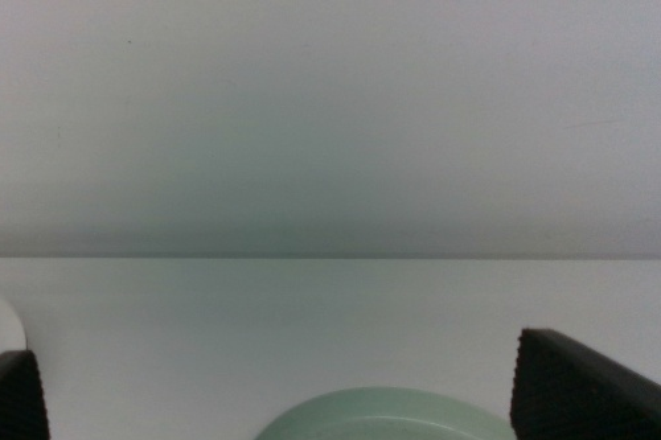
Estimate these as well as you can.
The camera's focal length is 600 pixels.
- the green bowl seen at (391,434) camera depth (m): 0.394
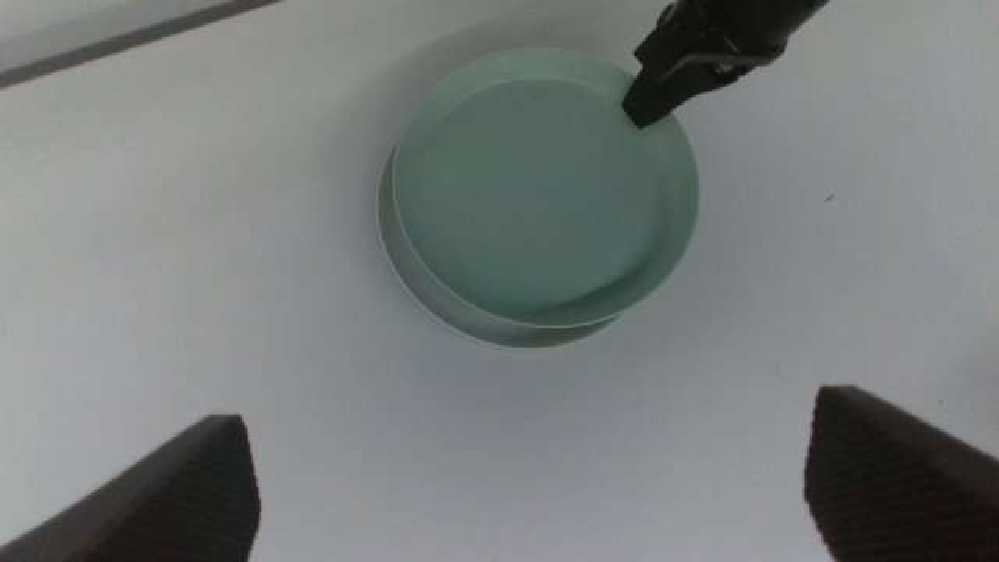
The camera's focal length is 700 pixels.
- the green bowl seen at (539,188) camera depth (m): 0.487
